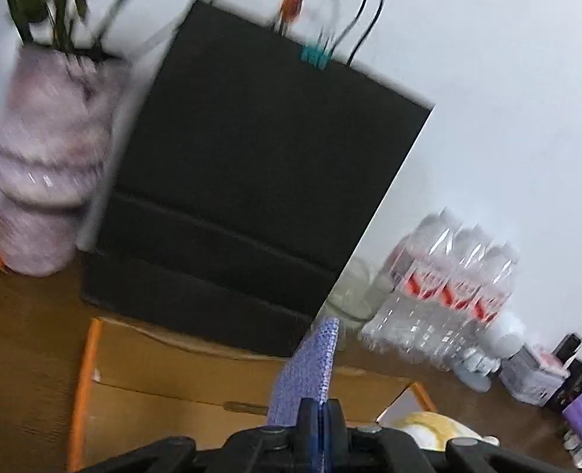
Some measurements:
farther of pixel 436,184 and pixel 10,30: Pixel 436,184.
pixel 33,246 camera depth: 0.413 m.
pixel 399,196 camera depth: 0.568 m.
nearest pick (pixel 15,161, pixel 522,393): Pixel 15,161.
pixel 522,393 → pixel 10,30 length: 0.948 m.
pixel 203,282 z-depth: 0.453 m.
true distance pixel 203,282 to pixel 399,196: 0.279 m.
